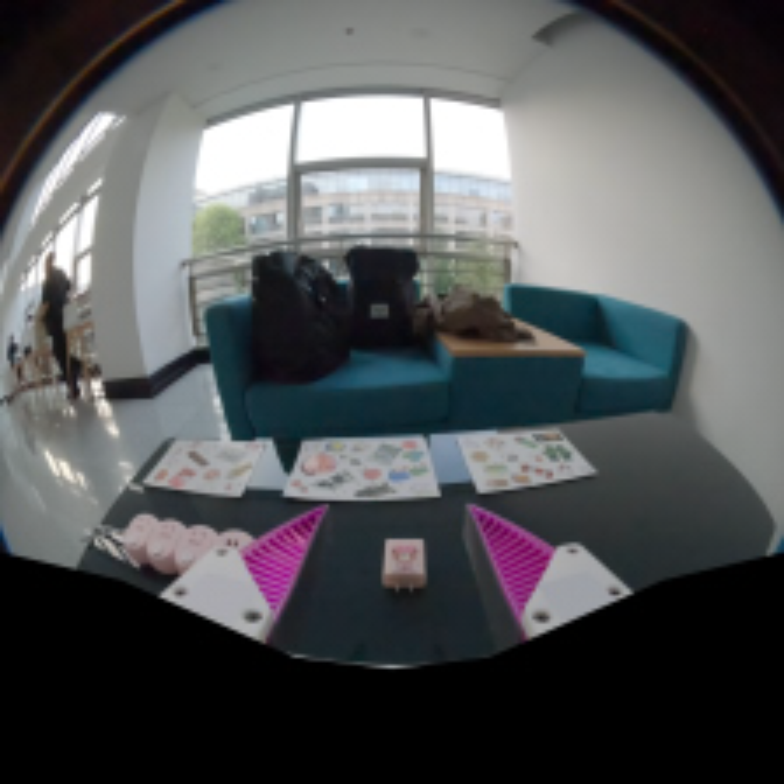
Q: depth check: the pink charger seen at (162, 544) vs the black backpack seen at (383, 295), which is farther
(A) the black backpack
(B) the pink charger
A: A
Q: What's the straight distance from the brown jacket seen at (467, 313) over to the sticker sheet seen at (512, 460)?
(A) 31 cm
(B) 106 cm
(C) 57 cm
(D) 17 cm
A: C
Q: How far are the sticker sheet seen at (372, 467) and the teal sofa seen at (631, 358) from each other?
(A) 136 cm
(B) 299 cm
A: A
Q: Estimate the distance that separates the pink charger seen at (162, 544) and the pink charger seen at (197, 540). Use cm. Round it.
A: 5 cm
